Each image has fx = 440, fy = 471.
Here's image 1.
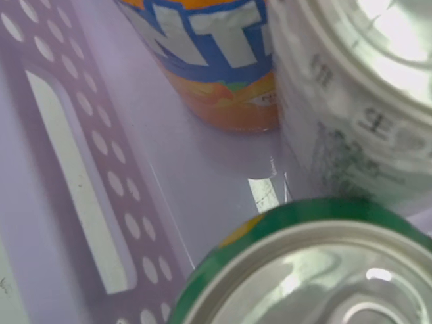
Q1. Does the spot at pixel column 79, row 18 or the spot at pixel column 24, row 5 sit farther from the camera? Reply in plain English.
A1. I think the spot at pixel column 79, row 18.

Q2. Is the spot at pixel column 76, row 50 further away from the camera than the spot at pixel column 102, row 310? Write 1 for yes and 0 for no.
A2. 1

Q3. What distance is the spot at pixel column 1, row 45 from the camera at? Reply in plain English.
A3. Roughly 0.131 m from the viewpoint.

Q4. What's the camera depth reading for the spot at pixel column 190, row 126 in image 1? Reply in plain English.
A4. About 0.201 m.

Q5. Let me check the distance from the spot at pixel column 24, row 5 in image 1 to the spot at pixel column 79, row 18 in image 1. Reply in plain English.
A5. That's roughly 0.054 m.

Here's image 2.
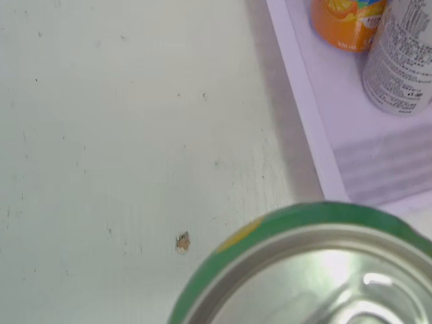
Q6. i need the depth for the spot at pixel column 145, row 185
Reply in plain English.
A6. Roughly 0.310 m from the viewpoint.

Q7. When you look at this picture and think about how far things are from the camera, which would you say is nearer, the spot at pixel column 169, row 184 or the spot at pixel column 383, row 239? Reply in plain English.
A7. Going with the spot at pixel column 383, row 239.

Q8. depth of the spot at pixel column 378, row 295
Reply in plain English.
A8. Somewhere near 0.070 m.

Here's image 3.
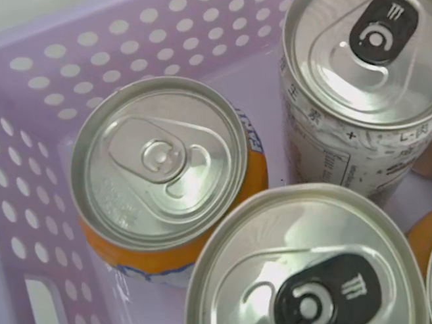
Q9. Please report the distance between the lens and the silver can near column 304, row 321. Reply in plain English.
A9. Somewhere near 0.103 m.

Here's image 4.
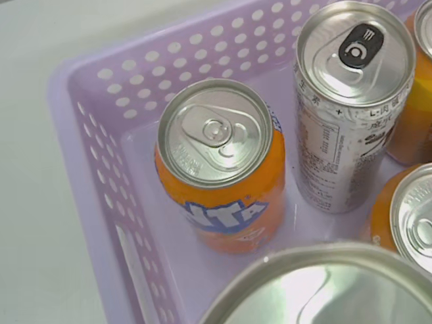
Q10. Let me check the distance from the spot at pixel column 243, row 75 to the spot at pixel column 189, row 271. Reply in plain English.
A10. My estimate is 0.140 m.

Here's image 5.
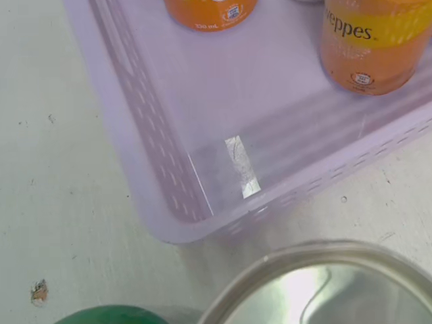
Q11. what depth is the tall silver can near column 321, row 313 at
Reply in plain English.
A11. Roughly 0.082 m.

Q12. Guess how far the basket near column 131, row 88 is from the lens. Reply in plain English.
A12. Depth: 0.227 m.

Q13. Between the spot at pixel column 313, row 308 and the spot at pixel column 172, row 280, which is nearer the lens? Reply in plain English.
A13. I'd say the spot at pixel column 313, row 308.

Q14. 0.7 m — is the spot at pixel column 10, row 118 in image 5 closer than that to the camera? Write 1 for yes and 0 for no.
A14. 1

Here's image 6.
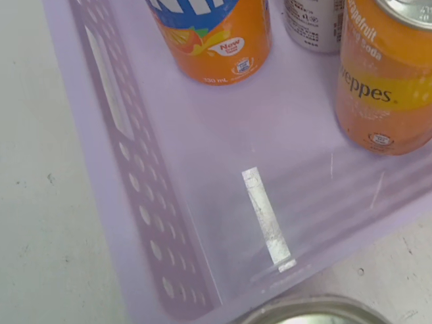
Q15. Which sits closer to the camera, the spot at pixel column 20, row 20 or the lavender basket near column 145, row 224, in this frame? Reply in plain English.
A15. The lavender basket near column 145, row 224 is in front.

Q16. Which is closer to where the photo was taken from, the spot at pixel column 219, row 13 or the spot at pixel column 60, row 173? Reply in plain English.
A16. The spot at pixel column 219, row 13 is closer.

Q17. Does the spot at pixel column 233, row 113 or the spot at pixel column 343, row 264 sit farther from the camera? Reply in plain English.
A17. The spot at pixel column 233, row 113, it's more distant.

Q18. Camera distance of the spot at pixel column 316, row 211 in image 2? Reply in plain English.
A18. Around 0.075 m.

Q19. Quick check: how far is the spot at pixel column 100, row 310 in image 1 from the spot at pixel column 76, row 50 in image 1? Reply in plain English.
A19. It comes to 0.107 m.

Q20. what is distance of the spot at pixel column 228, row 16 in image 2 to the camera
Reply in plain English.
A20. Approximately 0.344 m.

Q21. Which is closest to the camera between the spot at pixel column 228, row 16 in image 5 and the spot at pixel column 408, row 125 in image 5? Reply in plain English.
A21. The spot at pixel column 408, row 125 in image 5, it seems.

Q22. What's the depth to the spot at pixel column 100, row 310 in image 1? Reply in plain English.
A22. Around 0.118 m.

